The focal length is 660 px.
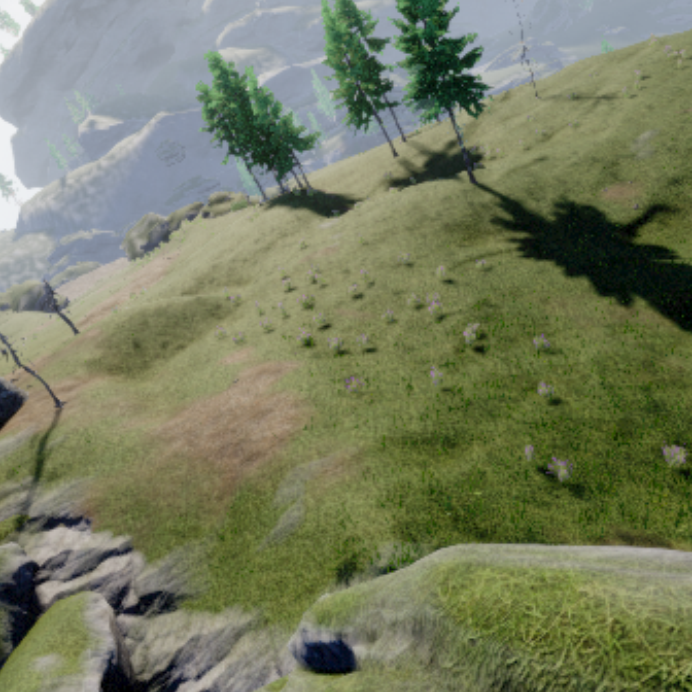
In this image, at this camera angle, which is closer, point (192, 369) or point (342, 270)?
point (192, 369)

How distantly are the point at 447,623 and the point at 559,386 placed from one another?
65.9 ft

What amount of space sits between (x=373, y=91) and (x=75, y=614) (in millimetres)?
44569

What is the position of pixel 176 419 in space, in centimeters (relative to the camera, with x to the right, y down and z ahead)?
(-690, 291, 2678)

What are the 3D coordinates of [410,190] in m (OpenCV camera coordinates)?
(4.19, -10.16, 42.41)

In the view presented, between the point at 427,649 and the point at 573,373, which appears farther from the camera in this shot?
the point at 573,373

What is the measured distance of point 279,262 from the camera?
40.4 meters

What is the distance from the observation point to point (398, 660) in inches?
164

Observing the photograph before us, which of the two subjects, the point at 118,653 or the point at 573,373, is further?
the point at 573,373

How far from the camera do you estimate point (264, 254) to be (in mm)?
43226

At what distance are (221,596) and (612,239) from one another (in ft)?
76.9

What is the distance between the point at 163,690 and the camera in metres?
17.2

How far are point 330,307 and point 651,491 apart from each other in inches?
687

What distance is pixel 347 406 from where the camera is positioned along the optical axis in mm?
22113

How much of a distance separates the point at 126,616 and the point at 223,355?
1376 centimetres

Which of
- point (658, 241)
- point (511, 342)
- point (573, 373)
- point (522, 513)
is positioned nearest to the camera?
point (522, 513)

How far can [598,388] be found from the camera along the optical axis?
2198cm

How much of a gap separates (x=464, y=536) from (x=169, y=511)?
10379mm

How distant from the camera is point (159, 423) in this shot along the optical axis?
88.1 feet

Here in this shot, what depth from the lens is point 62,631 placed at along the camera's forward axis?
58.0ft

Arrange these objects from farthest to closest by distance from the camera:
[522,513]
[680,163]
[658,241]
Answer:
[680,163] > [658,241] > [522,513]

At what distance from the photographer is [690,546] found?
1572 centimetres

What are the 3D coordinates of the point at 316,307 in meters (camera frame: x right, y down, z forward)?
(-1.47, -1.93, 32.18)
